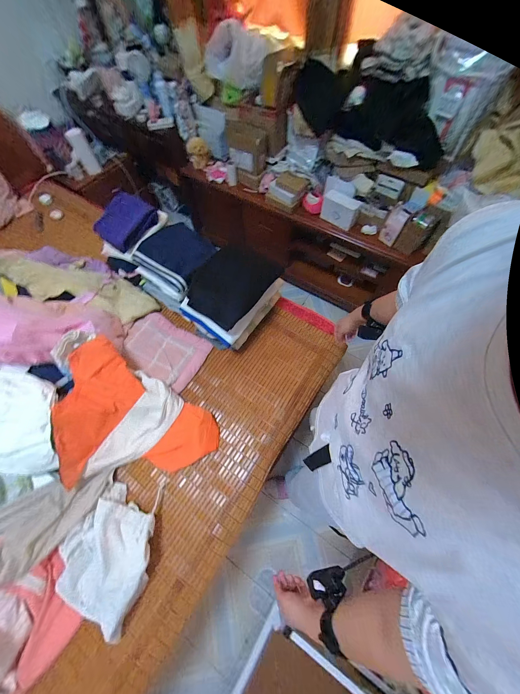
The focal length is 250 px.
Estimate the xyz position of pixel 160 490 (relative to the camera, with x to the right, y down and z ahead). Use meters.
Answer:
(-0.321, 0.460, 0.792)

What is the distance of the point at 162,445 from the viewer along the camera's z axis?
32.53 inches

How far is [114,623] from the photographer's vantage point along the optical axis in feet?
2.020

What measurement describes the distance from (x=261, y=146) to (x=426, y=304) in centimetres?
142.9

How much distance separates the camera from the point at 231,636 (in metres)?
1.009

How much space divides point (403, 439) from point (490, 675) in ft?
0.472

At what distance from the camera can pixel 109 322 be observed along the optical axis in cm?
94.0

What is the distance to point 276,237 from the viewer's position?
147.3cm

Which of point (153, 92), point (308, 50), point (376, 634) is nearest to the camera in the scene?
point (376, 634)

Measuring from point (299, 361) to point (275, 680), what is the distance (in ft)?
3.750

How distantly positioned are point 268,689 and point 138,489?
0.856m

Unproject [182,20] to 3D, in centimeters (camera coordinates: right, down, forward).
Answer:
(-34.3, -144.8, 109.3)

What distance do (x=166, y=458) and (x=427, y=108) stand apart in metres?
1.626

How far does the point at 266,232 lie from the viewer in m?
1.467

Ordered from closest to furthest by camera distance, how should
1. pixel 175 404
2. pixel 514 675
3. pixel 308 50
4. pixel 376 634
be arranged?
pixel 514 675 → pixel 376 634 → pixel 175 404 → pixel 308 50

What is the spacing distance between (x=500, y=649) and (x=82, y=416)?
90.5cm

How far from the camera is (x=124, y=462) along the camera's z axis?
2.638 feet

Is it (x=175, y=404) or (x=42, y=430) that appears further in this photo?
(x=175, y=404)

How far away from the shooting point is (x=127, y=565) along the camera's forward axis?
2.121 ft

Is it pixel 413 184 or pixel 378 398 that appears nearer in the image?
pixel 378 398

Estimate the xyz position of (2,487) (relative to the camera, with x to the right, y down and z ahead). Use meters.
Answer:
(-0.724, 0.394, 0.694)

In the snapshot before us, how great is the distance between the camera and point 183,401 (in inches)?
34.86
